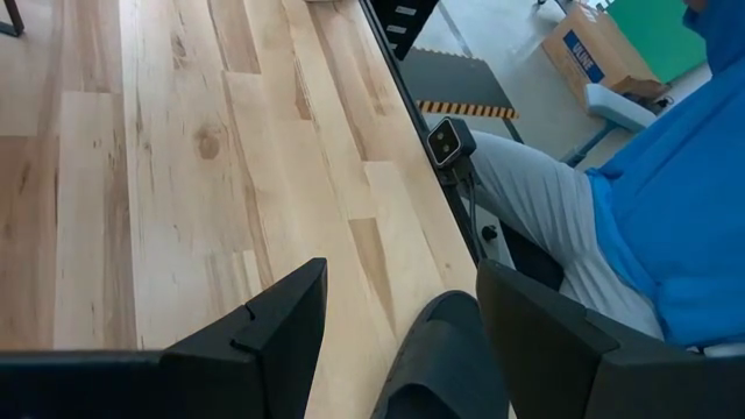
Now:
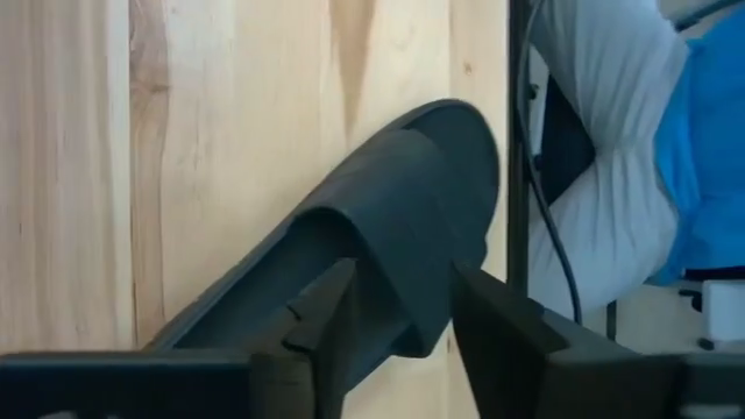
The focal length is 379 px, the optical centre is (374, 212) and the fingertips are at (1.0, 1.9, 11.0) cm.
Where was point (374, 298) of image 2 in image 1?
out of view
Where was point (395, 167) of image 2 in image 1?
[434, 344]
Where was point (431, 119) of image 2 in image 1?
[441, 308]
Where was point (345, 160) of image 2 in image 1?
[400, 350]
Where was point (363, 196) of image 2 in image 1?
[426, 370]
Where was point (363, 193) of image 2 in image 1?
[426, 368]
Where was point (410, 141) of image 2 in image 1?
[438, 328]
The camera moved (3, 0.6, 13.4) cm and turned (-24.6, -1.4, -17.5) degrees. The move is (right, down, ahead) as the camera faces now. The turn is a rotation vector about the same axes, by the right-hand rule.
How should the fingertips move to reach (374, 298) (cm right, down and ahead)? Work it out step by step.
Match in image 1: out of view, so can't triangulate
Estimated depth ≈ 20.2 cm
Right of the camera = (x − centre x) × depth / focal length = (374 − 374) × 20.2 / 379 = 0.0 cm
Down from the camera = (y − centre y) × depth / focal length = (298 − 212) × 20.2 / 379 = 4.6 cm
Offset = (right, down, depth) − fingertips = (0.0, 4.6, 20.2) − (1.0, 1.9, 11.0) = (-1.0, 2.7, 9.2) cm
If I closed now, would that point be between the fingertips? no
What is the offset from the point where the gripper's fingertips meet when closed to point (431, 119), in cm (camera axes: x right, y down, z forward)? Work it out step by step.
Match in image 1: (441, 308)
Lens distortion: small
With the camera's turn undone = (441, 308) rotated by (24.6, 1.4, 17.5) degrees = (442, 162)
Disparity in y = 162 − 119 = 43 px
Pixels from centre = 162 − 212 = -50 px
Depth = (focal length × move down − pixels from centre × move ahead) / disparity = (379 × 0.6 − (-50) × 13.4) / 43 = (227.4 − (-670)) / 43 = 897.4 / 43 = 20.9 cm
Right of the camera = (x − centre x) × depth / focal length = (431 − 374) × 20.9 / 379 = 3.1 cm
Down from the camera = (y − centre y) × depth / focal length = (119 − 212) × 20.9 / 379 = -5.1 cm
Offset = (right, down, depth) − fingertips = (3.1, -5.1, 20.9) − (1.0, 1.9, 11.0) = (2.1, -7.0, 9.9) cm
If I closed now, would that point be between the fingertips? no
